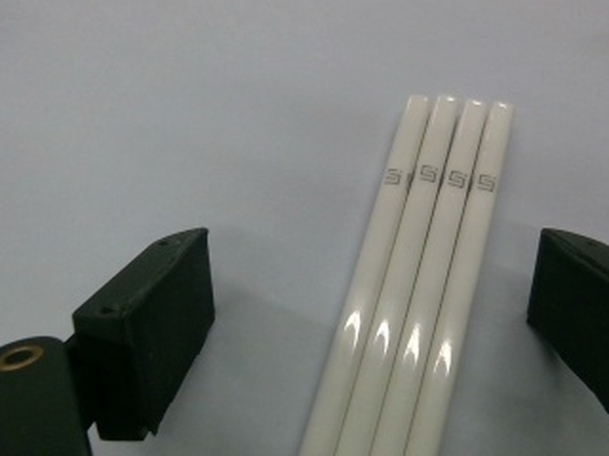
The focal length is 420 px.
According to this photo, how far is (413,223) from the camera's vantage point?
0.104m

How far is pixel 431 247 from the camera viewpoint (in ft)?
0.330

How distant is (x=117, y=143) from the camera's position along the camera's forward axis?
5.19 inches

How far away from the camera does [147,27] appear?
157mm

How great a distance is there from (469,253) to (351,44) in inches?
3.48

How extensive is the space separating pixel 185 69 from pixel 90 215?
0.197ft

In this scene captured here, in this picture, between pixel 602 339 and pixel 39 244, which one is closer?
pixel 602 339

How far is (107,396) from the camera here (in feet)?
0.201

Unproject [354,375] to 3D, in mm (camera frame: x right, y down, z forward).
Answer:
(11, 32, 90)

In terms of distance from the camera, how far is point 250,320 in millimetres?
102

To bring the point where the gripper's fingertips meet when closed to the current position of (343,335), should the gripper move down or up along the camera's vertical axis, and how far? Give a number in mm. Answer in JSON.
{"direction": "down", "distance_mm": 18}

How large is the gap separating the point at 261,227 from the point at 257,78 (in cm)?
5.7

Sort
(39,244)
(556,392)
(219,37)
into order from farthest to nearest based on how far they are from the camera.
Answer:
(219,37) → (39,244) → (556,392)

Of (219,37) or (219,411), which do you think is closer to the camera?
(219,411)

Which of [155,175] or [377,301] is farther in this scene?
[155,175]

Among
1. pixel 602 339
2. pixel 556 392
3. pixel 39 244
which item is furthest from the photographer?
pixel 39 244

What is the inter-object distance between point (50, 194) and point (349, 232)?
8.7 cm

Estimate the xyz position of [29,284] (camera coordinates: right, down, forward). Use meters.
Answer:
(-0.070, 0.014, 0.112)

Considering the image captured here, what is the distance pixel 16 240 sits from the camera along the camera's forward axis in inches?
4.66

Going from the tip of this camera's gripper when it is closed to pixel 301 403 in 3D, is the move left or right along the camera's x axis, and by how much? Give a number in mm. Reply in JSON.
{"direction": "left", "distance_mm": 18}

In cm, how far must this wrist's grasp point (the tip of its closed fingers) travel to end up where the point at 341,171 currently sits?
2.6

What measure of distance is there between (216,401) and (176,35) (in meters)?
0.127

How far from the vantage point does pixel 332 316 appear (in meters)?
0.101

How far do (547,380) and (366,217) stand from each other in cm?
5.9

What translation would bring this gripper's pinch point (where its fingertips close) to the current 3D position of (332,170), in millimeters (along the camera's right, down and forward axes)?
(-10, -23, 10)

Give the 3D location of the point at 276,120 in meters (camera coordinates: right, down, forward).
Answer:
(-0.008, -0.034, 0.131)

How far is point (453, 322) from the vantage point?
0.092 meters
